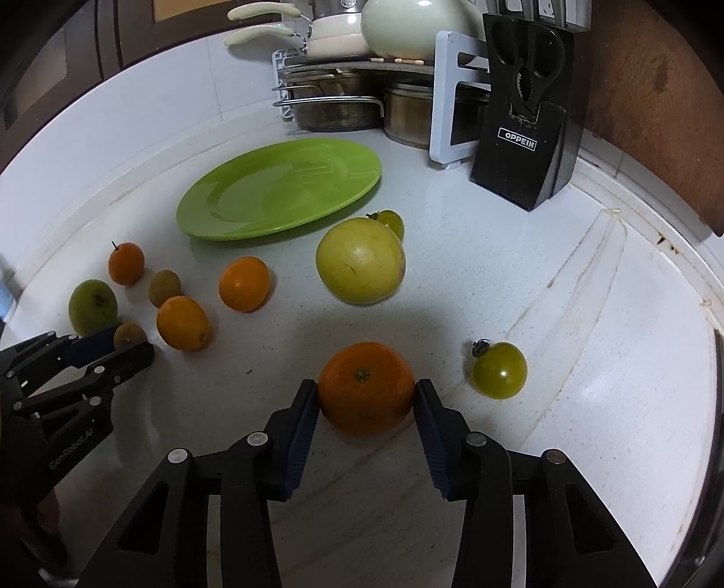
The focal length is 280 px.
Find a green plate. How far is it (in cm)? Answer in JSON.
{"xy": [280, 187], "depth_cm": 26.4}
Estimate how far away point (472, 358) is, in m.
0.145
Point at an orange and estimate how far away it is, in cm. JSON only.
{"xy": [368, 382], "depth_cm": 10.3}
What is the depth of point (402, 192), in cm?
25.5
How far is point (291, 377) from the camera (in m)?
0.141
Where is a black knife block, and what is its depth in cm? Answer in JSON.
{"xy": [524, 160], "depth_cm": 21.0}
